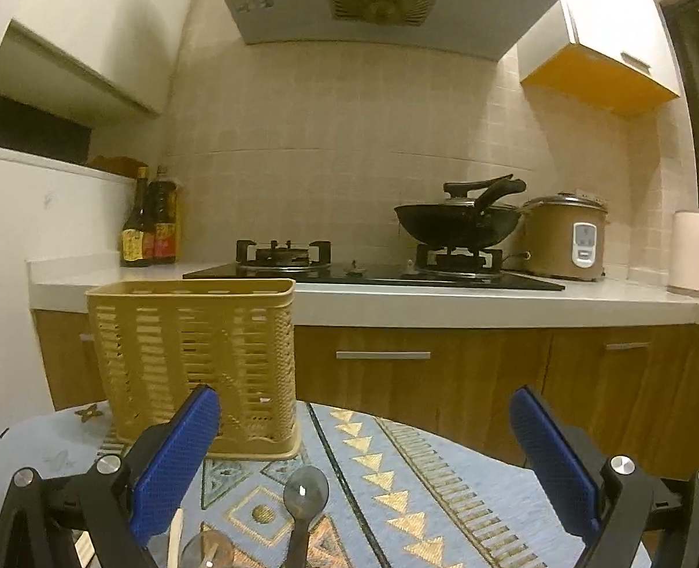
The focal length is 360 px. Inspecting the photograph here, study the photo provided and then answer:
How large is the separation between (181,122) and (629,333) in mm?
1409

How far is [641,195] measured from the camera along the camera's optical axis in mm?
1024

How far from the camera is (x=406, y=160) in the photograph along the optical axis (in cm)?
108.0

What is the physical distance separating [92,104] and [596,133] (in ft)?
5.894

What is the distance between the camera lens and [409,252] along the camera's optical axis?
1115mm

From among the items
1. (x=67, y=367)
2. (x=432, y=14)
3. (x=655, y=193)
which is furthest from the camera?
(x=655, y=193)

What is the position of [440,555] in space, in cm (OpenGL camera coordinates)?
(5.6, -17.3, -17.3)

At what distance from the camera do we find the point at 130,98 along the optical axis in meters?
0.821

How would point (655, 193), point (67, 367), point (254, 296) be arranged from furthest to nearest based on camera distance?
point (655, 193) > point (67, 367) > point (254, 296)

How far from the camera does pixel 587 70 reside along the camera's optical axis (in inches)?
32.10

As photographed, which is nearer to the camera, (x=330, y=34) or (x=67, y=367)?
(x=67, y=367)

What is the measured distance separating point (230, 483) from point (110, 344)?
0.156 m

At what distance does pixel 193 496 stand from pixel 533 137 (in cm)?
133.7

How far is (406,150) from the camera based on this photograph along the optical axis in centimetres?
107.6

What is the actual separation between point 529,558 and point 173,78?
4.811 feet

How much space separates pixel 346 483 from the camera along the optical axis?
0.253 m

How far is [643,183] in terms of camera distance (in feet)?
3.300

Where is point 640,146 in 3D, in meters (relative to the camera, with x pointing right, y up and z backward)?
(1.152, 0.570, -0.990)

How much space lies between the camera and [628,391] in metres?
0.574

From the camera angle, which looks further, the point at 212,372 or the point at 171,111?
the point at 171,111

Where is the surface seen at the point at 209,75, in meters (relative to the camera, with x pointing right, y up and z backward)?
(-0.497, 0.728, -1.022)

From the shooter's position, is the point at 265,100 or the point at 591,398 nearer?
the point at 591,398

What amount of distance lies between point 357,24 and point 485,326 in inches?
39.94
